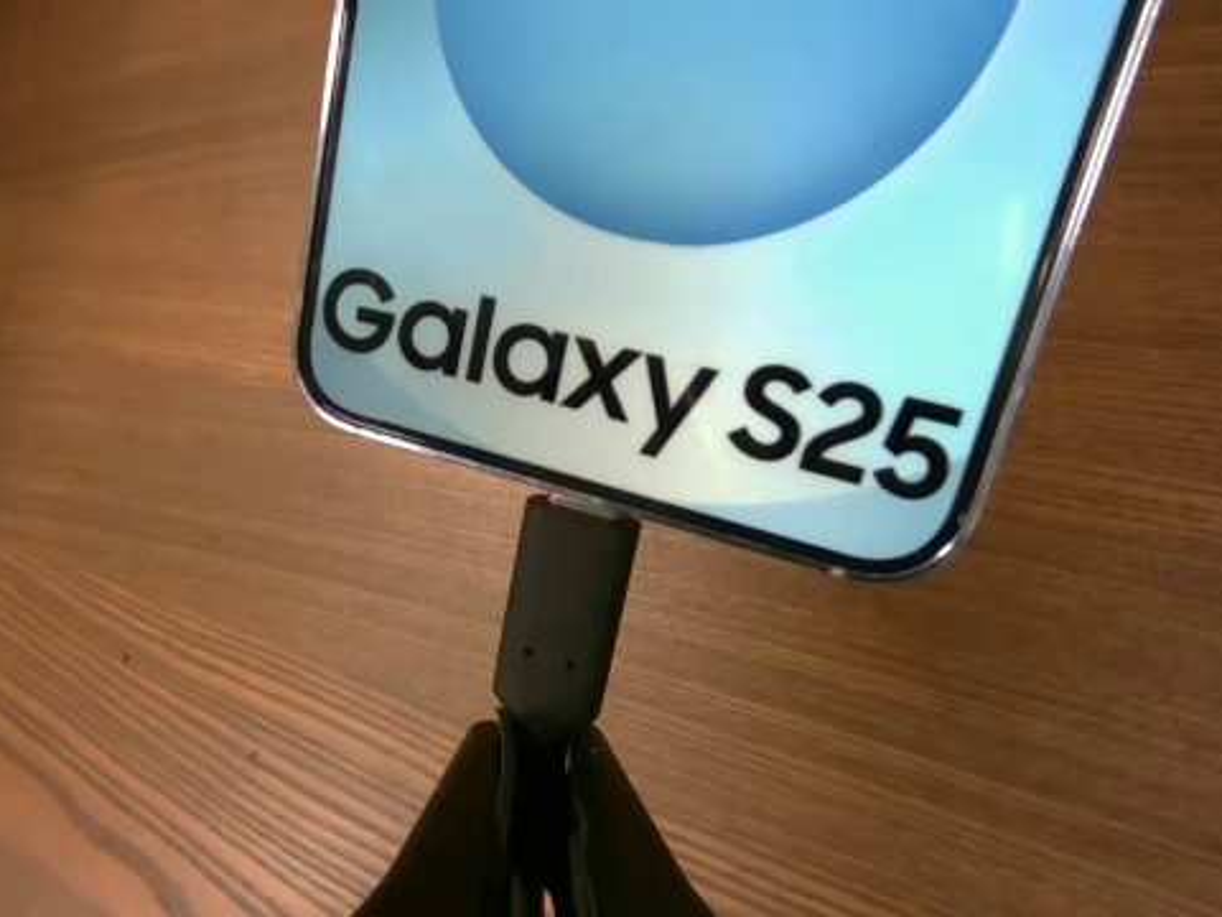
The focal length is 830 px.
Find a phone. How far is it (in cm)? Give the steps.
Location: (696, 217)
Edges: (317, 205), (1053, 294)
Span in the image = sqrt((1053 - 317)^2 + (294 - 205)^2) = 741 px
Physical span: about 6.8 cm
Depth = focal length * physical span / span in the image = 830 * 6.8 / 741 = 7.6 cm
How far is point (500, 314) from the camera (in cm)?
8.1
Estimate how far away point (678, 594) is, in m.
0.293
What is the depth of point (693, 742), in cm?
28.1
